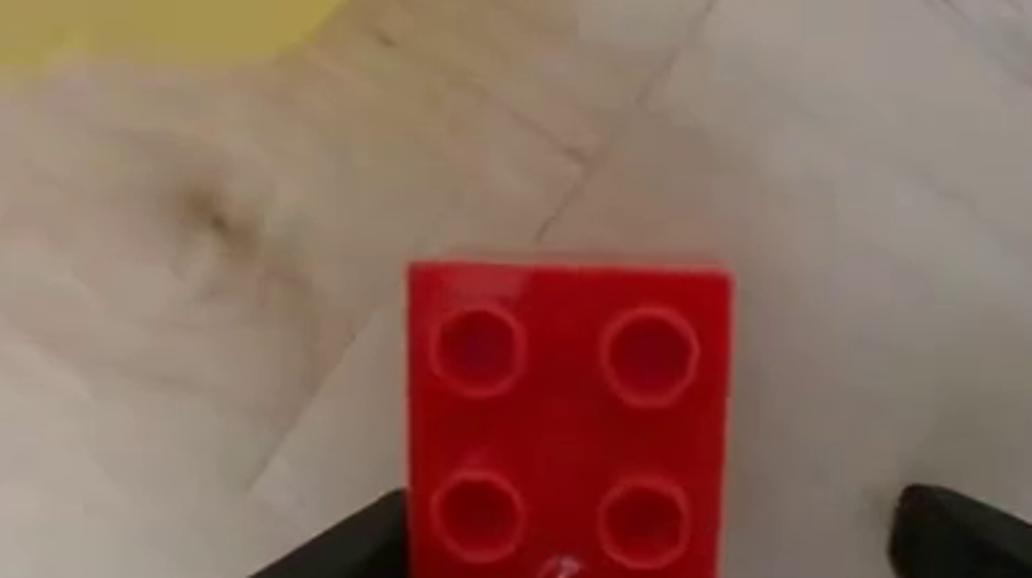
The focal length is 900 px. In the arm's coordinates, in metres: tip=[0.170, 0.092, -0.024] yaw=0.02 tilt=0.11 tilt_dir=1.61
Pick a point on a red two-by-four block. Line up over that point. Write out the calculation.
Red two-by-four block: at (568, 557)
Where the gripper would land: (669, 521)
Offset right in the image ≈ -0.012 m
Offset up in the image ≈ 0.004 m
Image right, in the arm's axes = (cos(yaw), sin(yaw)) = (cos(0.02), sin(0.02)) = (1.000, 0.020)
Image up, in the arm's axes = (-sin(yaw), cos(yaw)) = (-0.020, 1.000)
Move = offset right × image right + offset up × image up = -0.012 × (1.000, 0.020) + 0.004 × (-0.020, 1.000) = (-0.012, 0.004) m
New position = tip + move = (0.170, 0.092) + (-0.012, 0.004) = (0.158, 0.096) m
Distance to move = √((-0.012)² + 0.004²) = 0.013 m
Lined up to begin with (within 0.02 m)? 0.013 < 0.02, so yes
